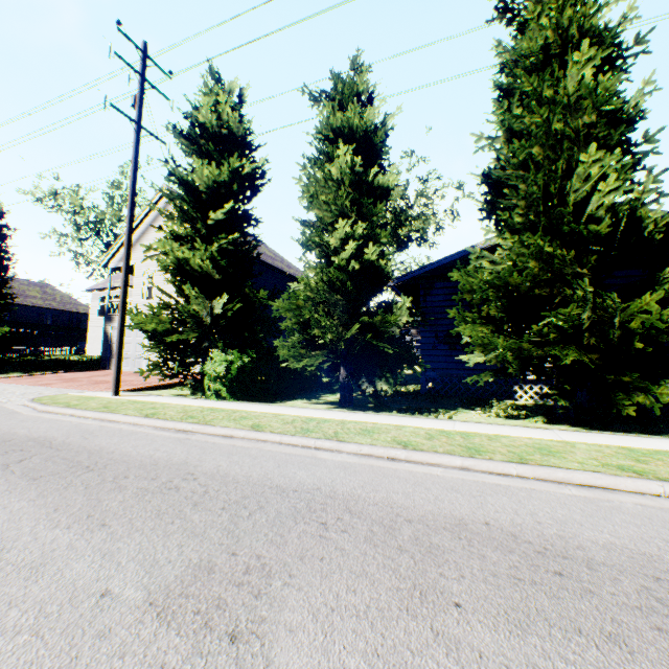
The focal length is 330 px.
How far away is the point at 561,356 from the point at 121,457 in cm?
750

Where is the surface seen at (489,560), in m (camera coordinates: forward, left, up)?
(2.21, -1.02, -1.49)

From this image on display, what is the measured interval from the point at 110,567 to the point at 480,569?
228 cm

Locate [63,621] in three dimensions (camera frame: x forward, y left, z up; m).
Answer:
(1.60, 1.30, -1.37)

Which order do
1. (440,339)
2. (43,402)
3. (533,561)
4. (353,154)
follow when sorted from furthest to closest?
1. (440,339)
2. (353,154)
3. (43,402)
4. (533,561)

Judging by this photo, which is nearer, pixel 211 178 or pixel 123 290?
pixel 123 290

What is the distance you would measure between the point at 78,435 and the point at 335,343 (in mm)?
5496

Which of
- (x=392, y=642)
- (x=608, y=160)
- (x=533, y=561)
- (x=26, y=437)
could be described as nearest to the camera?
(x=392, y=642)

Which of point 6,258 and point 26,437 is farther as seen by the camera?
point 6,258

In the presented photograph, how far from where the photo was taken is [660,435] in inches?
268

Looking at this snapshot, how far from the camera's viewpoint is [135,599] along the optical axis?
1.76 m

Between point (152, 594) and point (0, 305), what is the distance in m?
26.3

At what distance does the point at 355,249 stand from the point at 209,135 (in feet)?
24.5

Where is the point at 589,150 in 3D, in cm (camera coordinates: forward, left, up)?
(668, -509, 369)

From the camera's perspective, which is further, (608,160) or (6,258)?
(6,258)

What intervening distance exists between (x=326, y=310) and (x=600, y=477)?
718cm

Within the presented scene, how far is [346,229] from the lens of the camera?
921cm

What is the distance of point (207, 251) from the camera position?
11.1 meters

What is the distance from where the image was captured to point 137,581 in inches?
74.8

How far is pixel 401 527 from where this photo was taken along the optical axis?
104 inches

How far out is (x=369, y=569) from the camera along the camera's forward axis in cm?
208

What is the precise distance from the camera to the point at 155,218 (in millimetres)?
20922

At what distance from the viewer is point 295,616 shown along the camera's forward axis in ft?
5.49
